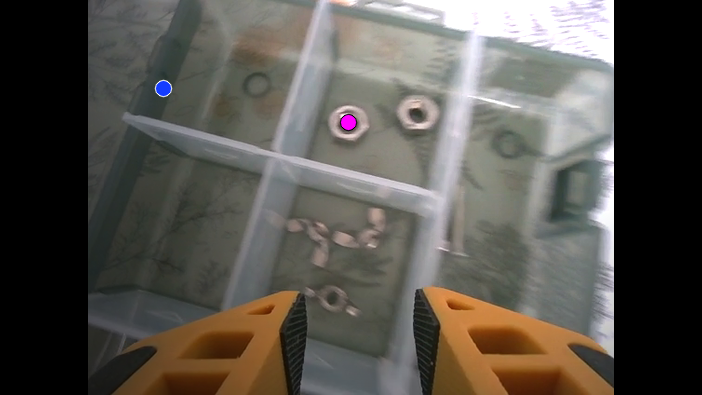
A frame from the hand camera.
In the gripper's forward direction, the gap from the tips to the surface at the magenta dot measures 0.12 m.
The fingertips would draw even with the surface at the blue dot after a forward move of 0.10 m.
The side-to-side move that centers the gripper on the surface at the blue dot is 0.09 m left.
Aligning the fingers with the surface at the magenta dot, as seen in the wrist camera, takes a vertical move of 0.01 m up.
